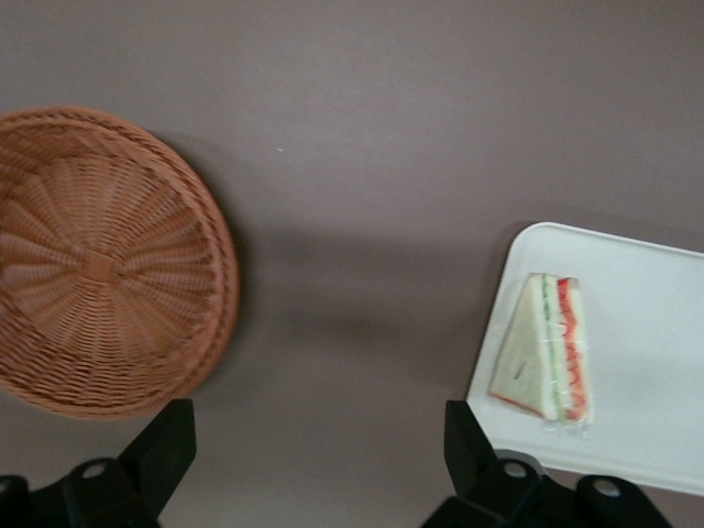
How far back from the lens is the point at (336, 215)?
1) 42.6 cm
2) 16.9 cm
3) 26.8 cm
1

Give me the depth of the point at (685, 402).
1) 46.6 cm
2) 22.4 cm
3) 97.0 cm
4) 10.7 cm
1

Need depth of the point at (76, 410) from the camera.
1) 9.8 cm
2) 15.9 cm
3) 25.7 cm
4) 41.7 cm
4

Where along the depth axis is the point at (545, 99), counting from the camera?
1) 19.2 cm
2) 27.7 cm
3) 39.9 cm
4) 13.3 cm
3

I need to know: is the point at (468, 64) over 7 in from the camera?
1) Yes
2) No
1

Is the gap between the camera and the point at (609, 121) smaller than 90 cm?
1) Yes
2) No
1

